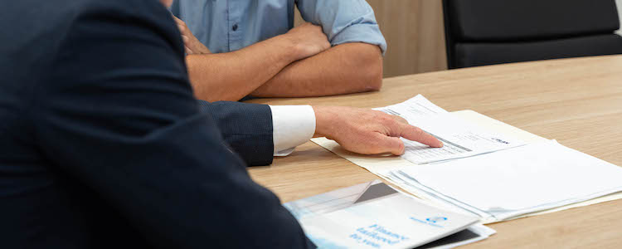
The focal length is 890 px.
1. Is the white shirt cuff small enough across to fit a 0.1 ft opening?
no
